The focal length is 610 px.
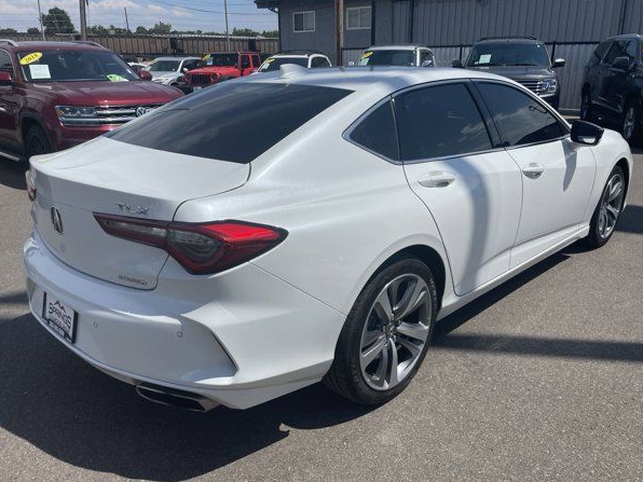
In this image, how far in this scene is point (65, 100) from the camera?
290 inches

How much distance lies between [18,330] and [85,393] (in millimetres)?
1008

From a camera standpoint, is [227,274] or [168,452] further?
[168,452]

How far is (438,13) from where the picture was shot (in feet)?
81.2

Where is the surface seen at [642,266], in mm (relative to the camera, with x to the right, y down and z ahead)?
(2638, 213, 5042)

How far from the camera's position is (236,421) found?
2.99 metres

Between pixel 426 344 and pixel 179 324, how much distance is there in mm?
1478

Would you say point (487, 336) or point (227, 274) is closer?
point (227, 274)

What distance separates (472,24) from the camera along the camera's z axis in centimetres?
2357

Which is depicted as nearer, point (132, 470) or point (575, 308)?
point (132, 470)

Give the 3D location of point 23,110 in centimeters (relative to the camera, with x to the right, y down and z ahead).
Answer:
(-382, -167, 788)

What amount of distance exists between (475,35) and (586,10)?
420 centimetres

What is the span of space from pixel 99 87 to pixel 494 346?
20.6 ft

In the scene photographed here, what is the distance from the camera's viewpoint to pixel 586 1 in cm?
2053

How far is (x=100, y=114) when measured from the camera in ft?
24.4

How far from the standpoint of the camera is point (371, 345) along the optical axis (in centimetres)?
295

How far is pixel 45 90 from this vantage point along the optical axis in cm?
776

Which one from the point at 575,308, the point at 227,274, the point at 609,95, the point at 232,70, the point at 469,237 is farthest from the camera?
the point at 232,70

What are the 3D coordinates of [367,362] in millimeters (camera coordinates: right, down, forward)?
(217, 576, 2903)

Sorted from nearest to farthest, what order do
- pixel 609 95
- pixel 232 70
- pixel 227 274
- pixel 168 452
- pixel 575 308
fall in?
pixel 227 274, pixel 168 452, pixel 575 308, pixel 609 95, pixel 232 70

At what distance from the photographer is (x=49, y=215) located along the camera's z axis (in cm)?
292

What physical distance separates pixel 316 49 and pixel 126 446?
3054cm

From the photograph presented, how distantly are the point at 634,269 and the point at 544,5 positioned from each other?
63.2 feet
